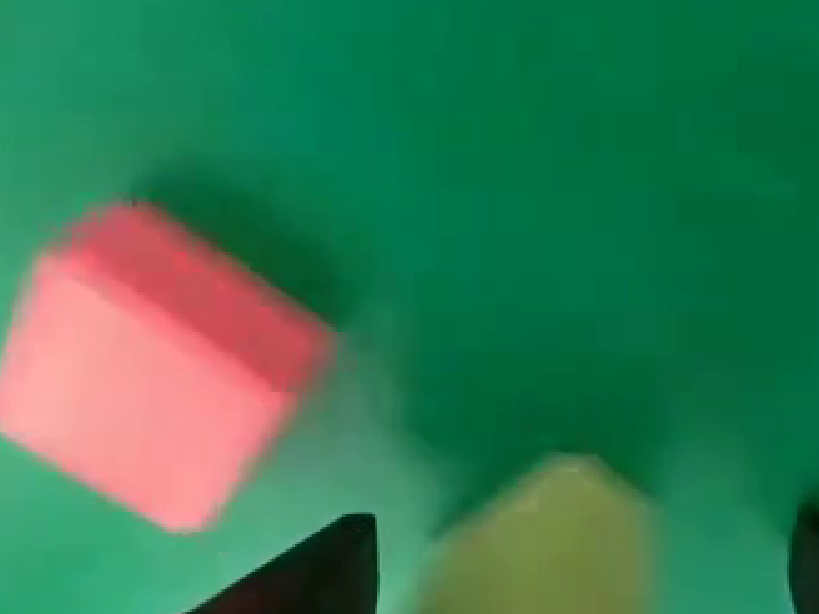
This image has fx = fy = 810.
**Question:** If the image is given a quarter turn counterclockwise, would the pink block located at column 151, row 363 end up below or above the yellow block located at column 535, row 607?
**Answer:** below

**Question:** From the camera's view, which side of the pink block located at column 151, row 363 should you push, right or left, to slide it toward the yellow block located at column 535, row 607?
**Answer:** left

